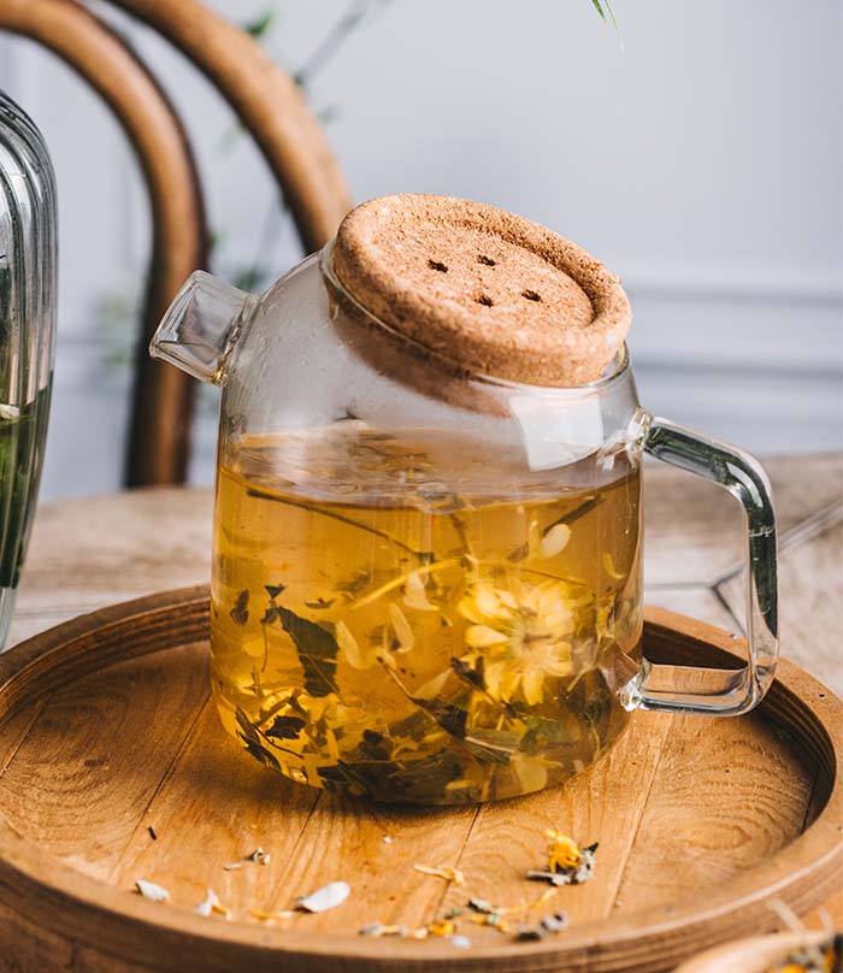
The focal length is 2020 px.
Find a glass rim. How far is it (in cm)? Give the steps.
Pixel: (470, 376)
Edge pixels: (320, 270), (602, 390)
Size in the image = √((602 - 320)² + (390 - 270)²) = 306 px
True size ≈ 9.2 cm
Depth = focal length · true size / size in the image = 2020 · 9.2 / 306 = 60.7 cm
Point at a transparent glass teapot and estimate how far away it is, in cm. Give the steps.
Pixel: (436, 553)
Edge pixels: (152, 351), (744, 712)
Size in the image = √((744 - 152)² + (712 - 351)²) = 693 px
True size ≈ 20.5 cm
Depth = focal length · true size / size in the image = 2020 · 20.5 / 693 = 59.8 cm
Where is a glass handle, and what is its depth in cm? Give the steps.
Pixel: (759, 584)
Edge pixels: (718, 714), (723, 444)
Size in the image = √((723 - 718)² + (714 - 444)²) = 270 px
True size ≈ 8.2 cm
Depth = focal length · true size / size in the image = 2020 · 8.2 / 270 = 61.3 cm
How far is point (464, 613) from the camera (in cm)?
58.3
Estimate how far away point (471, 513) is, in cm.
58.2
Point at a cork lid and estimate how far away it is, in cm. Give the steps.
Pixel: (482, 289)
Edge pixels: (337, 234), (622, 342)
Size in the image = √((622 - 337)² + (342 - 234)²) = 305 px
True size ≈ 8.9 cm
Depth = focal length · true size / size in the image = 2020 · 8.9 / 305 = 58.9 cm
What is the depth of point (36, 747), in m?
0.648
